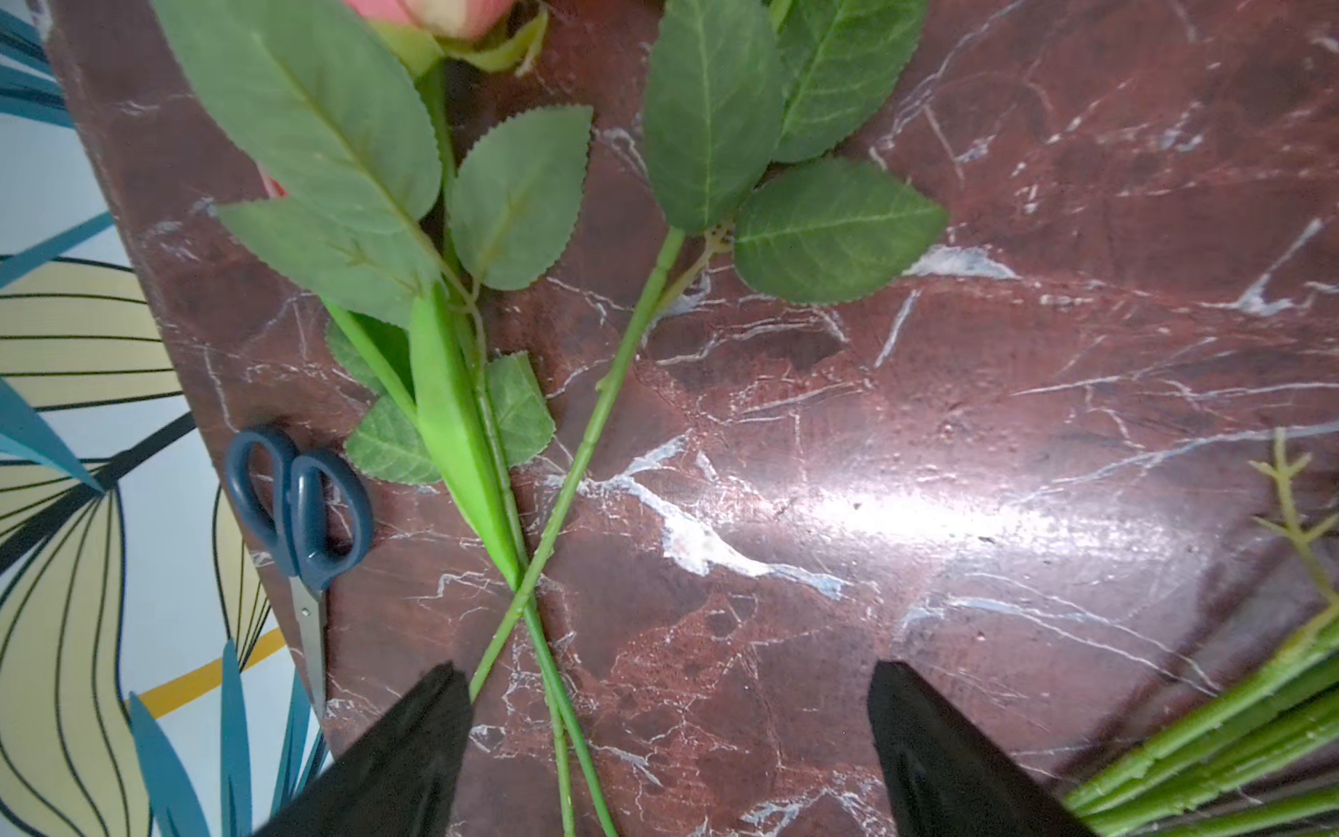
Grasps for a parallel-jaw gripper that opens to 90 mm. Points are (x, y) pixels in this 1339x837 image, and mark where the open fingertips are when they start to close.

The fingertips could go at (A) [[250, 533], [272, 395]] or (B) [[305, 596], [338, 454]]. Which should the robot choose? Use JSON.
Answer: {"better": "A", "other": "too_narrow"}

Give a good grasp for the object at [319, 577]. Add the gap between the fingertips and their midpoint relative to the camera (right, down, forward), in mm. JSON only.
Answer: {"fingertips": [[257, 401], [363, 589]], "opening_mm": 88, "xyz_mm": [-154, 34, 203]}

